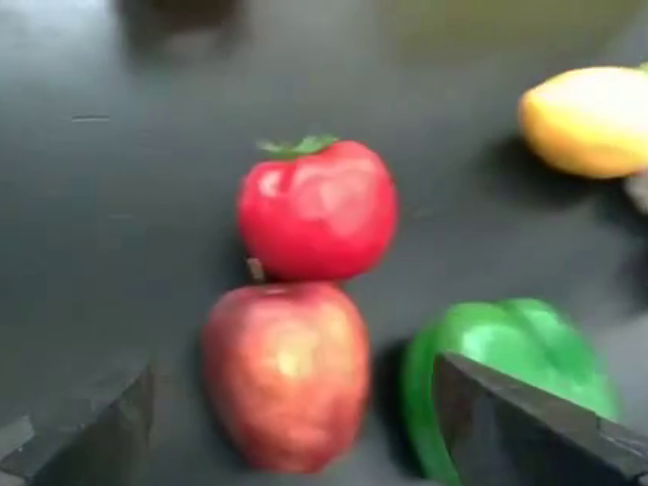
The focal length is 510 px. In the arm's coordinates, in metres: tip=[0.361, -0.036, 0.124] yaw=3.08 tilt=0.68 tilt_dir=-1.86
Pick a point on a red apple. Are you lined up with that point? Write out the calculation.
Red apple: at (285, 332)
Where the gripper would land if it went straight down: (241, 402)
Gap right in the picture ~ 0.014 m
Gap up in the picture ~ 0.024 m
Picture right, in the arm's axes = (cos(yaw), sin(yaw)) = (cos(3.08), sin(3.08)) = (-0.998, 0.062)
Picture up, in the arm's axes = (-sin(yaw), cos(yaw)) = (-0.062, -0.998)
Move = gap right * picture right + gap up * picture up = 0.014 * (-0.998, 0.062) + 0.024 * (-0.062, -0.998) = (-0.015, -0.023) m
Target = tip + move = (0.361, -0.036) + (-0.015, -0.023) = (0.346, -0.059) m
Length of the move = sqrt((-0.015)**2 + (-0.023)**2) = 0.027 m
Lined up (within 0.02 m)? 0.027 >= 0.02, so no
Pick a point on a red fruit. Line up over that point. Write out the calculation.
Red fruit: at (316, 197)
Where the gripper would land if it went straight down: (241, 402)
Gap right in the picture ~ 0.028 m
Gap up in the picture ~ 0.080 m
Picture right, in the arm's axes = (cos(yaw), sin(yaw)) = (cos(3.08), sin(3.08)) = (-0.998, 0.062)
Picture up, in the arm's axes = (-sin(yaw), cos(yaw)) = (-0.062, -0.998)
Move = gap right * picture right + gap up * picture up = 0.028 * (-0.998, 0.062) + 0.080 * (-0.062, -0.998) = (-0.033, -0.078) m
Target = tip + move = (0.361, -0.036) + (-0.033, -0.078) = (0.328, -0.114) m
Length of the move = sqrt((-0.033)**2 + (-0.078)**2) = 0.085 m
Lined up to begin with (within 0.02 m)? 0.085 >= 0.02, so no
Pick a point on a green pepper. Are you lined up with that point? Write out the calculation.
Green pepper: at (514, 335)
Where the gripper would land if it went straight down: (241, 402)
Gap right in the picture ~ 0.107 m
Gap up in the picture ~ 0.026 m
Picture right, in the arm's axes = (cos(yaw), sin(yaw)) = (cos(3.08), sin(3.08)) = (-0.998, 0.062)
Picture up, in the arm's axes = (-sin(yaw), cos(yaw)) = (-0.062, -0.998)
Move = gap right * picture right + gap up * picture up = 0.107 * (-0.998, 0.062) + 0.026 * (-0.062, -0.998) = (-0.108, -0.019) m
Target = tip + move = (0.361, -0.036) + (-0.108, -0.019) = (0.253, -0.055) m
Length of the move = sqrt((-0.108)**2 + (-0.019)**2) = 0.110 m
Lined up (within 0.02 m)? 0.110 >= 0.02, so no
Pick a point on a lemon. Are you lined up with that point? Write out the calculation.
Lemon: at (600, 116)
Where the gripper would land if it went straight down: (241, 402)
Gap right in the picture ~ 0.192 m
Gap up in the picture ~ 0.149 m
Picture right, in the arm's axes = (cos(yaw), sin(yaw)) = (cos(3.08), sin(3.08)) = (-0.998, 0.062)
Picture up, in the arm's axes = (-sin(yaw), cos(yaw)) = (-0.062, -0.998)
Move = gap right * picture right + gap up * picture up = 0.192 * (-0.998, 0.062) + 0.149 * (-0.062, -0.998) = (-0.201, -0.137) m
Target = tip + move = (0.361, -0.036) + (-0.201, -0.137) = (0.160, -0.173) m
Length of the move = sqrt((-0.201)**2 + (-0.137)**2) = 0.243 m
Lined up (within 0.02 m)? 0.243 >= 0.02, so no
